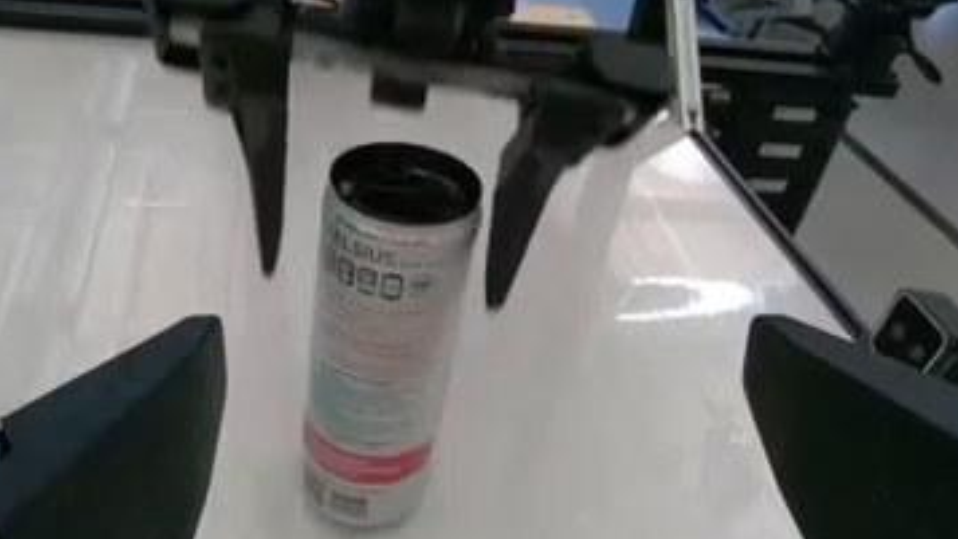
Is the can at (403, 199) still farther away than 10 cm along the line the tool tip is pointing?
Yes.

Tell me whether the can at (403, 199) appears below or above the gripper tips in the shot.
Above.

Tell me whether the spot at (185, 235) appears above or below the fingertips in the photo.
Above.

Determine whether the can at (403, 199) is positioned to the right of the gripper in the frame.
No.

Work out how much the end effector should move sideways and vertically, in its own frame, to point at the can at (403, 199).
Left 1.2 cm, down 4.4 cm.

